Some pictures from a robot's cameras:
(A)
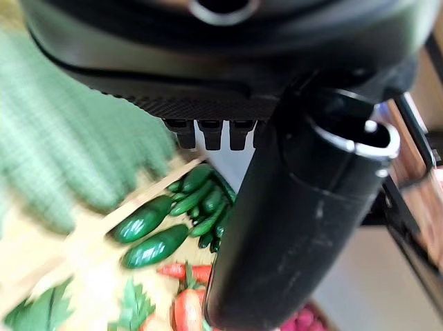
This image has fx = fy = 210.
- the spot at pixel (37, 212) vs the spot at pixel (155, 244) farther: the spot at pixel (155, 244)
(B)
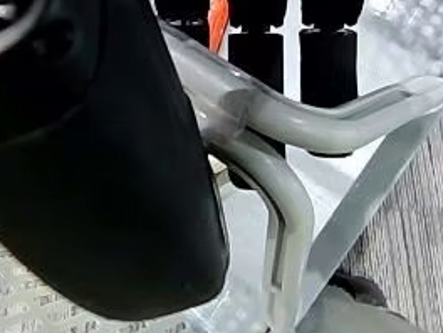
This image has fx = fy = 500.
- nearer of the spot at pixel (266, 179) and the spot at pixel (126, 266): the spot at pixel (126, 266)
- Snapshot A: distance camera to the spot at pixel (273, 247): 63 mm
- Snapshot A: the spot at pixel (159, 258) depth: 327 mm
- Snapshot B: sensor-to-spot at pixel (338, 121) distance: 115 mm
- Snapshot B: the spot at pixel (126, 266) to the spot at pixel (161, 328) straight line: 330 mm
